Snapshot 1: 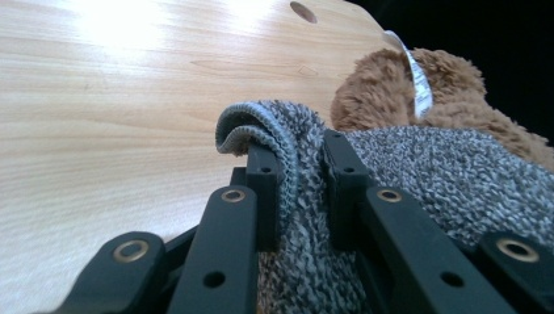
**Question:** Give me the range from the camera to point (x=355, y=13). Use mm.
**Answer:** 554

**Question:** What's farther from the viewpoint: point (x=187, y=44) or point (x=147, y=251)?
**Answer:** point (x=187, y=44)

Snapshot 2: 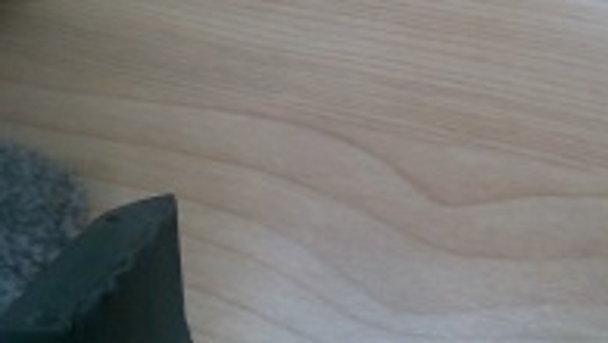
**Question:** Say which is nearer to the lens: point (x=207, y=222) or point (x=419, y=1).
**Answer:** point (x=207, y=222)

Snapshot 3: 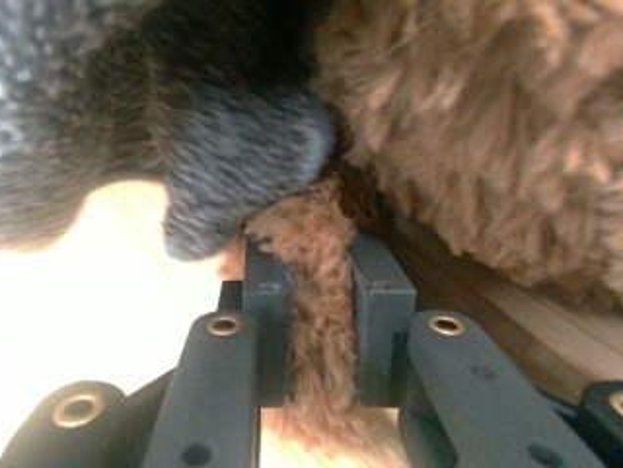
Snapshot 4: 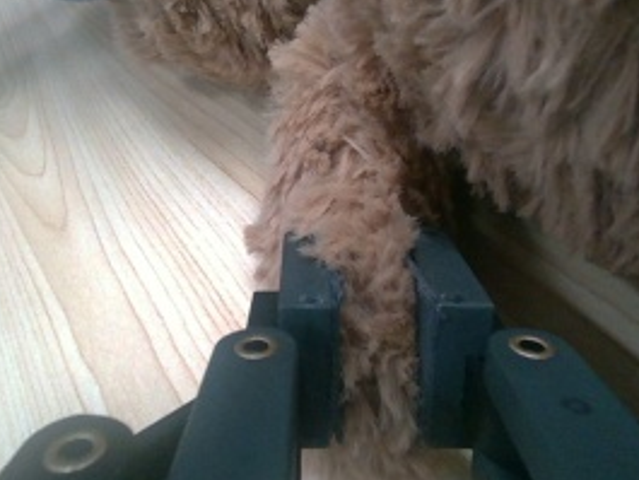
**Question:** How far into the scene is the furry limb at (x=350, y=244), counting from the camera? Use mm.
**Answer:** 85

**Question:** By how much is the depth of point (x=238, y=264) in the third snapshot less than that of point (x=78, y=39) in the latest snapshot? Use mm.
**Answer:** 160

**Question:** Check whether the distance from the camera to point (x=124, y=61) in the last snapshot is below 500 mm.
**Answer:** yep

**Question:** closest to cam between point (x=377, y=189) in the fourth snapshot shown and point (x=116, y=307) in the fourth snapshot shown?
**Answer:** point (x=377, y=189) in the fourth snapshot shown

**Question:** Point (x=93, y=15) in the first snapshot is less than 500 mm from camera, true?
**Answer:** yep

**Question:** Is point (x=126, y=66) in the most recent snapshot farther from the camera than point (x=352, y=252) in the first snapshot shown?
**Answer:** yep

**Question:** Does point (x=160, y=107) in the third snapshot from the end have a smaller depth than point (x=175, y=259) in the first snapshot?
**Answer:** nope

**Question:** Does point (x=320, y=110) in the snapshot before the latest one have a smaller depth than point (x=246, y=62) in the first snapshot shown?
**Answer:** yep

